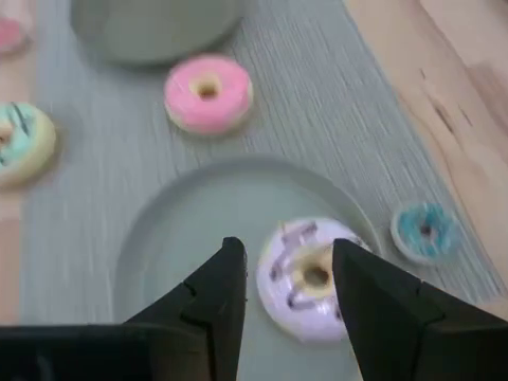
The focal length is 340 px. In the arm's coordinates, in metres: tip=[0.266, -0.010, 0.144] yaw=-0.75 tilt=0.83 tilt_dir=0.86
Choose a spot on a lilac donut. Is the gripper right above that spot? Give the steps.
Lilac donut: at (294, 278)
Spot straight below the gripper: (282, 309)
Error right in the image ≈ 0.009 m
Error up in the image ≈ 0.019 m
Image right, in the arm's axes = (cos(yaw), sin(yaw)) = (cos(-0.75), sin(-0.75)) = (0.732, -0.682)
Image up, in the arm's axes = (-sin(yaw), cos(yaw)) = (0.682, 0.732)
Move = error right · image right + error up · image up = 0.009 · (0.732, -0.682) + 0.019 · (0.682, 0.732) = (0.020, 0.008) m
Target = tip + move = (0.266, -0.010) + (0.020, 0.008) = (0.286, -0.002) m
Length of the move = √(0.020² + 0.008²) = 0.022 m
Lined up (within 0.02 m)? 0.022 ≥ 0.02, so no
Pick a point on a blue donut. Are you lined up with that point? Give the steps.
Blue donut: at (423, 227)
Spot straight below the gripper: (282, 309)
Error right in the image ≈ 0.109 m
Error up in the image ≈ 0.061 m
Image right, in the arm's axes = (cos(yaw), sin(yaw)) = (cos(-0.75), sin(-0.75)) = (0.732, -0.682)
Image up, in the arm's axes = (-sin(yaw), cos(yaw)) = (0.682, 0.732)
Move = error right · image right + error up · image up = 0.109 · (0.732, -0.682) + 0.061 · (0.682, 0.732) = (0.121, -0.030) m
Target = tip + move = (0.266, -0.010) + (0.121, -0.030) = (0.387, -0.040) m
Length of the move = √(0.121² + (-0.030)²) = 0.125 m
Lined up (within 0.02 m)? 0.125 ≥ 0.02, so no
